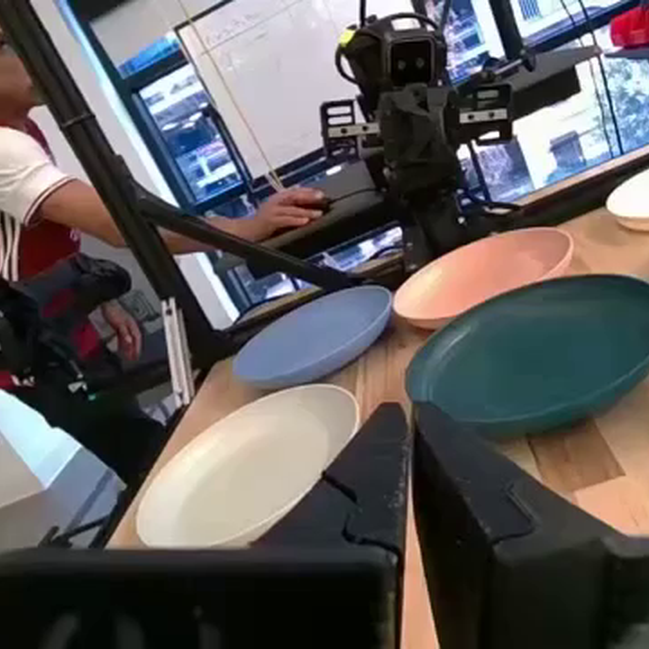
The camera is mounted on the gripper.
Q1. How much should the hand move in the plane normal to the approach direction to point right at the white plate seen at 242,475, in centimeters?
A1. 10.7 centimeters left and 24.2 centimeters down.

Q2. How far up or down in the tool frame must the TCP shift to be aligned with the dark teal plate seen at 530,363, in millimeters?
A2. 136 millimeters down.

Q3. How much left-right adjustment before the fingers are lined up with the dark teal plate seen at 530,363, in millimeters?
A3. 129 millimeters right.

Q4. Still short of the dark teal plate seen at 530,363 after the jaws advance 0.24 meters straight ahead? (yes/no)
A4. Yes.

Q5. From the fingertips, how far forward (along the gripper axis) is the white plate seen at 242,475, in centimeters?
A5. 33.2 centimeters.

